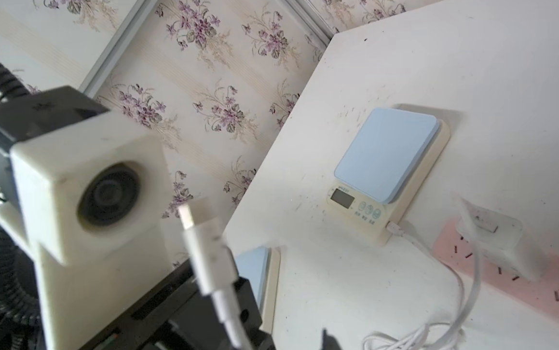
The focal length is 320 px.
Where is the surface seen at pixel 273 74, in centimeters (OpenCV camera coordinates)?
(-1.5, -24.7, 84.9)

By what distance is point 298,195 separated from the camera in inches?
24.07

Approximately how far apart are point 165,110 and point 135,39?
0.147m

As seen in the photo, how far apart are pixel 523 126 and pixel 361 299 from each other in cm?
25.9

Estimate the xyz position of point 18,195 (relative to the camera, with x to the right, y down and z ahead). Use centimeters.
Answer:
(-7.0, 0.5, 8.6)

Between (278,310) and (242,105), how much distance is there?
49.0 cm

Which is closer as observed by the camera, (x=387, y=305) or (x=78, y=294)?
(x=78, y=294)

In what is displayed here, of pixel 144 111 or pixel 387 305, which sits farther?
pixel 144 111

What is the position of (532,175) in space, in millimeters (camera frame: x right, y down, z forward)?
(254, 1, 329)

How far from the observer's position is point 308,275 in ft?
1.614

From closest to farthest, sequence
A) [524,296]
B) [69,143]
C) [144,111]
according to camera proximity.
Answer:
1. [69,143]
2. [524,296]
3. [144,111]

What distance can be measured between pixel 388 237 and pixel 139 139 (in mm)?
381

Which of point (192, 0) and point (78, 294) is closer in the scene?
point (78, 294)

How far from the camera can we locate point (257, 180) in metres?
0.764

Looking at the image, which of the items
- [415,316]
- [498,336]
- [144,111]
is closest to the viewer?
[498,336]

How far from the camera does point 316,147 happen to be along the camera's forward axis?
644mm

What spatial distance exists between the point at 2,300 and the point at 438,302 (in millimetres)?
353

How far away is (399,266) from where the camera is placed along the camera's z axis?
1.278 ft

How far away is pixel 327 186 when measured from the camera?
1.839ft

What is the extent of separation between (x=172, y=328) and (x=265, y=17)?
0.813 meters

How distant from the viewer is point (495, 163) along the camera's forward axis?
0.363 metres

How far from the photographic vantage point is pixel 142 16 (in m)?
0.657

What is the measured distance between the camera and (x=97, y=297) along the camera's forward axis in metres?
0.116
